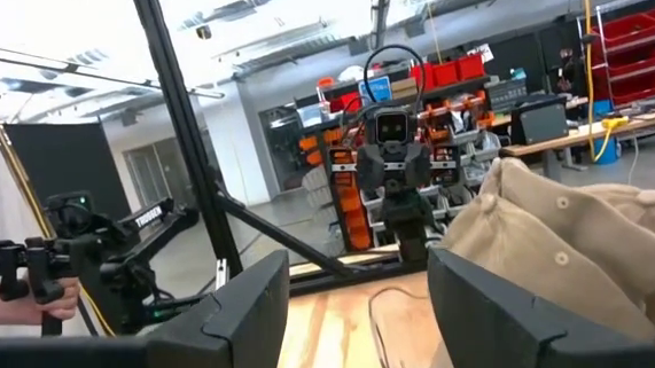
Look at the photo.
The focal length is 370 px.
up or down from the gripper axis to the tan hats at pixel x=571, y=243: down
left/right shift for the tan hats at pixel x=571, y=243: 17 centimeters to the right
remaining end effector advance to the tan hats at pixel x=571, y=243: 13 centimeters
